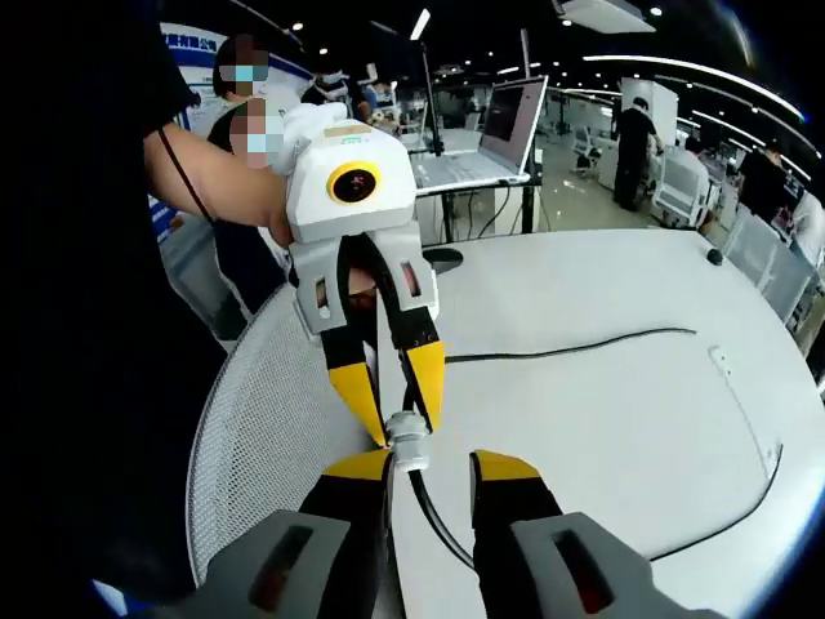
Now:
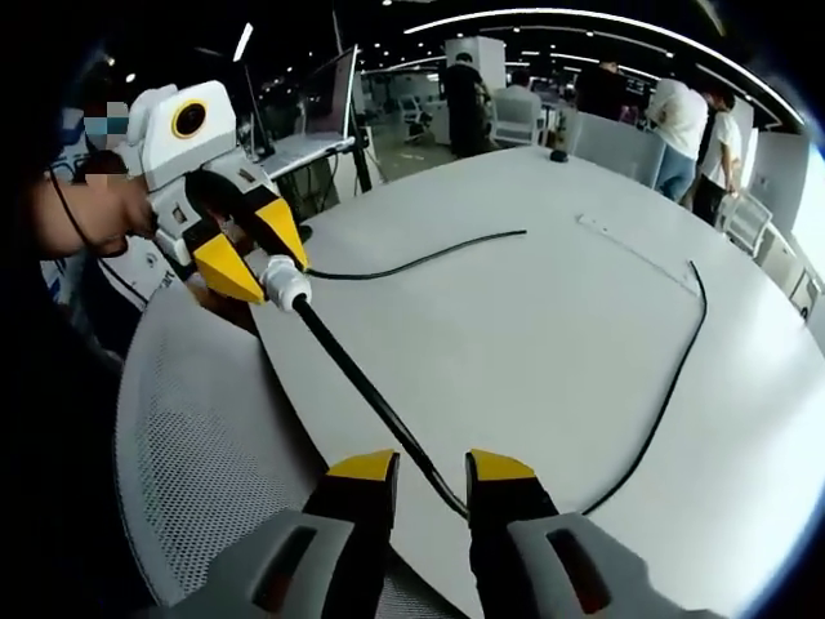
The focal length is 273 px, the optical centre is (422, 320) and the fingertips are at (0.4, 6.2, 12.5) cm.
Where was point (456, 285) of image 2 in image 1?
[578, 392]
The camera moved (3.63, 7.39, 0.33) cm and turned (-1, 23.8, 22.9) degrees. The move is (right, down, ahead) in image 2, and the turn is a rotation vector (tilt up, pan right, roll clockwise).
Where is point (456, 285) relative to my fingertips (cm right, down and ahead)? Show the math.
In image 1: (578, 392)
Lens distortion: large, but it mostly cancels out here
Without the rotation = (578, 392) rotated by (1, -23.8, -22.9) degrees = (465, 341)
Shift in y = 341 − 285 = 56 px
Pixels from centre = 341 − 320 = 21 px
Depth = (focal length × move down − pixels from centre × move ahead) / shift = (273 × 7.39 − 21 × 0.33) / 56 = (2017.47 − 6.93) / 56 = 2010.54 / 56 = 35.9 cm
Right of the camera = (x − centre x) × depth / focal length = (456 − 422) × 35.9 / 273 = 4.5 cm
Down from the camera = (y − centre y) × depth / focal length = (285 − 320) × 35.9 / 273 = -4.6 cm
Offset = (right, down, depth) − fingertips = (4.5, -4.6, 35.9) − (0.4, 6.2, 12.5) = (4.1, -10.8, 23.4) cm
Would the fingertips close on that exact spot? no
